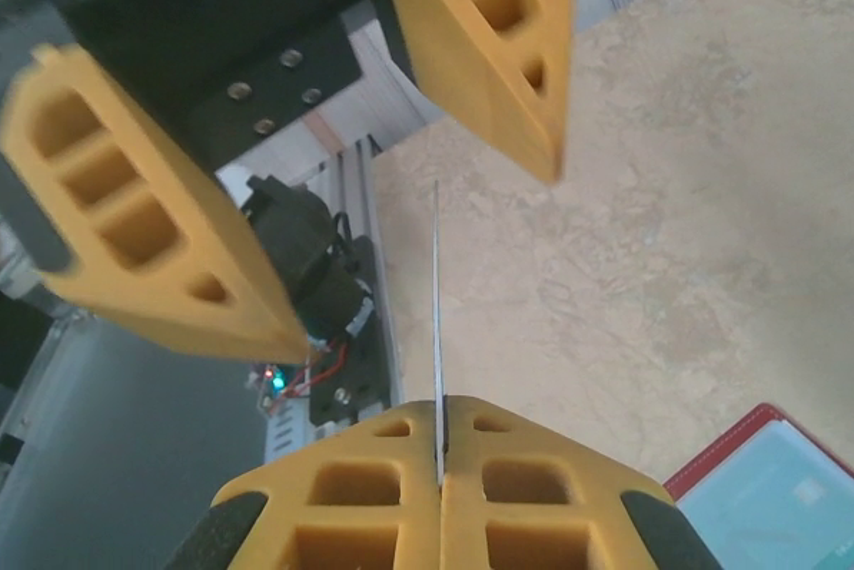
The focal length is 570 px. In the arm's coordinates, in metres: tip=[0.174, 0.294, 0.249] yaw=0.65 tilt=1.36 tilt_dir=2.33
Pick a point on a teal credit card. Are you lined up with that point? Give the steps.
Teal credit card: pixel (777, 506)
Spot straight below the gripper: below the image
Gap right in the image ≈ 0.053 m
Gap up in the image ≈ 0.061 m
Image right, in the arm's axes = (cos(yaw), sin(yaw)) = (cos(0.65), sin(0.65)) = (0.796, 0.605)
Image up, in the arm's axes = (-sin(yaw), cos(yaw)) = (-0.605, 0.796)
Move = gap right · image right + gap up · image up = 0.053 · (0.796, 0.605) + 0.061 · (-0.605, 0.796) = (0.005, 0.081) m
Goal = tip + move = (0.174, 0.294) + (0.005, 0.081) = (0.179, 0.375) m
Distance to move = √(0.005² + 0.081²) = 0.081 m
Lined up (within 0.02 m)? 0.081 ≥ 0.02, so no
